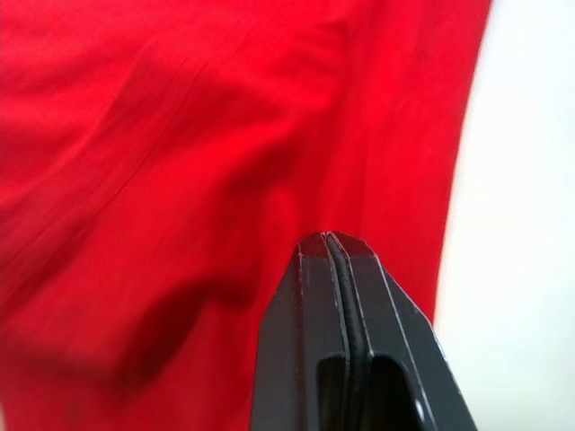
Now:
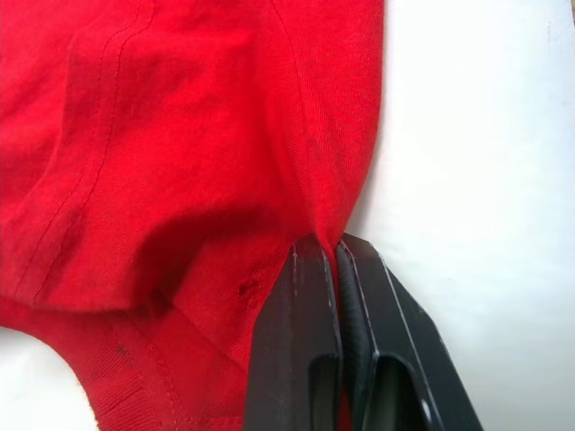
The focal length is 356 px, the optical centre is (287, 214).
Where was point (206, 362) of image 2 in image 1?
out of view
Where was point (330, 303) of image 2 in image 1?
on the gripper
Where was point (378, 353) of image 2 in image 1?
on the gripper
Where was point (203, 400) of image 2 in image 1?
out of view
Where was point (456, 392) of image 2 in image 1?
on the gripper
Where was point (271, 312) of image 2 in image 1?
on the gripper
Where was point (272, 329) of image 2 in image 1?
on the gripper
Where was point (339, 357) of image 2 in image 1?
on the gripper
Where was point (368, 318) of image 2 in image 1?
on the gripper
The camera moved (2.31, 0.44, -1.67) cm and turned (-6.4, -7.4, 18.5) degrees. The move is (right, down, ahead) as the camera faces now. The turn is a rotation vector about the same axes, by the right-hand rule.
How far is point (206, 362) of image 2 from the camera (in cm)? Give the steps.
Match in image 1: out of view, so can't triangulate
Depth by eye ≈ 9.3 cm
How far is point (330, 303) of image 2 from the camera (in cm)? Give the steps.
Match in image 1: it moves with the camera, so can't triangulate
Depth by eye ≈ 6.5 cm
